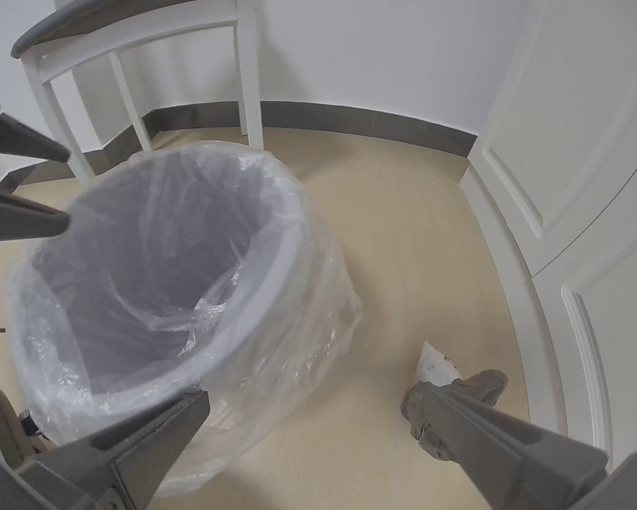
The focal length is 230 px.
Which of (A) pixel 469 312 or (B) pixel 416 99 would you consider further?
(B) pixel 416 99

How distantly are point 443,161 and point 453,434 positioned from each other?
0.835 metres

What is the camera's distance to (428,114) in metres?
0.672

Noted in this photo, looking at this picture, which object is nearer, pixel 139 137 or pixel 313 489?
pixel 313 489

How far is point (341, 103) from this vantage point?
26.91 inches

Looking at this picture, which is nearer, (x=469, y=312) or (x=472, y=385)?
(x=472, y=385)

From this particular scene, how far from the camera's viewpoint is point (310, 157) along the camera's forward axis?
641 millimetres

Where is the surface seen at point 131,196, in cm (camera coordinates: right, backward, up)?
(-17.8, -18.6, 6.0)

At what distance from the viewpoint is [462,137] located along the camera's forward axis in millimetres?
707

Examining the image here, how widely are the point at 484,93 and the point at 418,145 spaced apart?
287mm

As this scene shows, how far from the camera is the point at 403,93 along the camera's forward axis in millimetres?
637

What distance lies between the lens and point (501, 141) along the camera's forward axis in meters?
0.429

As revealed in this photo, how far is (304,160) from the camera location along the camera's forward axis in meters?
0.628

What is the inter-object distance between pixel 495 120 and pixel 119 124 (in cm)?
105.0

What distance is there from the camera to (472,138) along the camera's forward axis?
700 millimetres

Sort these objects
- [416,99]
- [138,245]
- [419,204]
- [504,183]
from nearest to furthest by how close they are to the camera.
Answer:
[138,245] → [504,183] → [419,204] → [416,99]

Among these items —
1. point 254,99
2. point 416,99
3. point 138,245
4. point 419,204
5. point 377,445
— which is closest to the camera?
point 138,245

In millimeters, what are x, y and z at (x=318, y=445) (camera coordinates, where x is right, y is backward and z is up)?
(2, -249, -245)

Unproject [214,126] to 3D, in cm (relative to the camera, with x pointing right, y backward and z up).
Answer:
(-36.7, -74.4, 46.3)

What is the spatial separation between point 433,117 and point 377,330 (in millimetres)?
718

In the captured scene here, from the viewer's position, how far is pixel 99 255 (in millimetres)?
174

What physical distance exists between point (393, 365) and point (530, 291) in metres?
0.298

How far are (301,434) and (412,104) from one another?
881 millimetres
